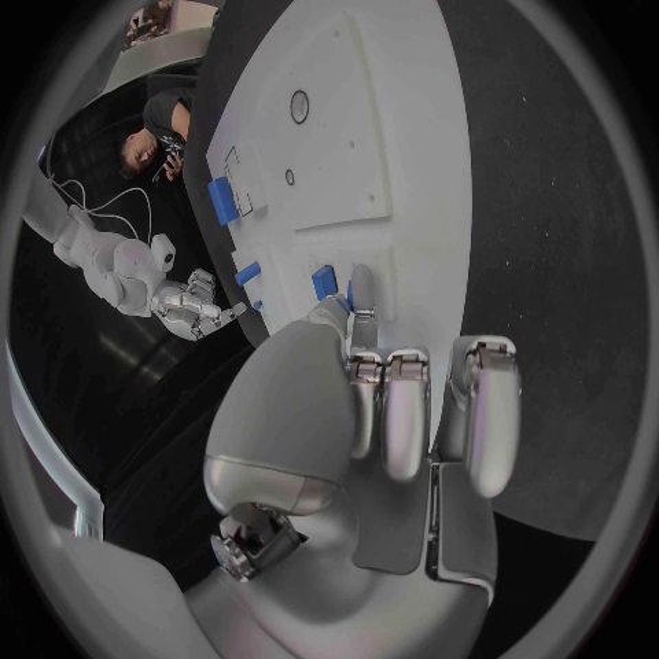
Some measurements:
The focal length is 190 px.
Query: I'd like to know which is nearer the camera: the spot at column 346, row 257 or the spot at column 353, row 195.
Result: The spot at column 353, row 195
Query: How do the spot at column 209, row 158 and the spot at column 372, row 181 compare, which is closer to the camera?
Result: The spot at column 372, row 181
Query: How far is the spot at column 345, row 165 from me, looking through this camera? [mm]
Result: About 104 millimeters
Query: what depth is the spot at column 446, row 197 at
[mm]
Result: About 82 millimeters
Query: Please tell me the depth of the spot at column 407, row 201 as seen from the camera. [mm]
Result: About 98 millimeters
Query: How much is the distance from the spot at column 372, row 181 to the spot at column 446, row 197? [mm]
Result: About 46 millimeters
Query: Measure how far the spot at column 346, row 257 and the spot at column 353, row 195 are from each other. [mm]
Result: About 41 millimeters
